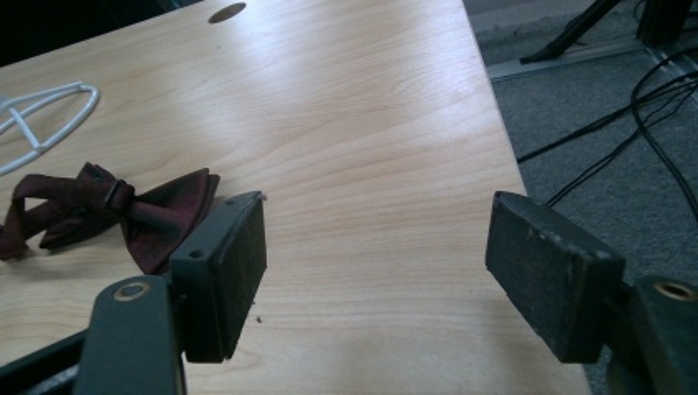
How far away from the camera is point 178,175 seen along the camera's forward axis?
0.22m

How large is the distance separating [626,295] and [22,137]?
455mm

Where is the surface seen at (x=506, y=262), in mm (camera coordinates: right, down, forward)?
(40, 17, 90)

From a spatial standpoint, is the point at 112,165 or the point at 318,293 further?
the point at 112,165

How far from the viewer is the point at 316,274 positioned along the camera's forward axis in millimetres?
147

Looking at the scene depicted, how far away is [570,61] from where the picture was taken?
1134 mm

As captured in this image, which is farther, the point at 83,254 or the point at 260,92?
the point at 260,92

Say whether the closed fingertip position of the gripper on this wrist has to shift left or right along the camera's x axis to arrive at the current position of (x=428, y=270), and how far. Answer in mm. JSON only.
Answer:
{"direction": "right", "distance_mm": 21}

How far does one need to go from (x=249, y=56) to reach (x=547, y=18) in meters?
1.39

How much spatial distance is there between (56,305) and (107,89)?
265 millimetres

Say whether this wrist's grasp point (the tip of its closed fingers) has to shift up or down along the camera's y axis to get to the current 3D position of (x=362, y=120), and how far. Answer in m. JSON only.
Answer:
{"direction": "up", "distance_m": 0.050}

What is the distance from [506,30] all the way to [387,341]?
1.53m

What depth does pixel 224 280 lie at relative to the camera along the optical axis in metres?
0.07

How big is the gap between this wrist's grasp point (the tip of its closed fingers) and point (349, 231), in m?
0.04

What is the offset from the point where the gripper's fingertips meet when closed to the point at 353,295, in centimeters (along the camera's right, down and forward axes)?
(-0.7, 3.1, 2.4)

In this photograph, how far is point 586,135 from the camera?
0.95 metres

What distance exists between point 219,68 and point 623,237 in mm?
852

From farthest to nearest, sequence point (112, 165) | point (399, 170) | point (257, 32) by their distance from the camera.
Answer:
point (257, 32)
point (112, 165)
point (399, 170)

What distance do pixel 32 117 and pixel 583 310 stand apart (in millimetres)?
485

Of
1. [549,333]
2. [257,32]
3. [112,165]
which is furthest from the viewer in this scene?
[257,32]

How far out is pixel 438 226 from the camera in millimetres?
144

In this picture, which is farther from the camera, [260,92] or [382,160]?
[260,92]

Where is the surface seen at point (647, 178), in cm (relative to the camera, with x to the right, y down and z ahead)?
(69.4, -4.3, 82.2)

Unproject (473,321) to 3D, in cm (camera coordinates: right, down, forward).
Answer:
(4.1, 4.1, 11.7)

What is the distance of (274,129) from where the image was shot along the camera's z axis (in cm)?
22.4

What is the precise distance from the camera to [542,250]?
7.6 centimetres

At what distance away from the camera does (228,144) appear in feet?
0.75
